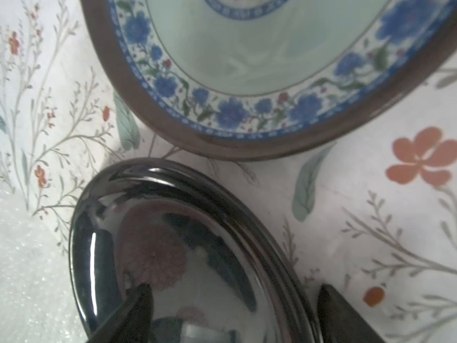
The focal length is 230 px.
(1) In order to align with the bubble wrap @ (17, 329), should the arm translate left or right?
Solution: left
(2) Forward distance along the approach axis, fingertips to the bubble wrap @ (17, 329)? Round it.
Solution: 9 centimeters
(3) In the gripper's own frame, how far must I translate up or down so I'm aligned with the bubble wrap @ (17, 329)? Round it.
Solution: 18 centimeters down
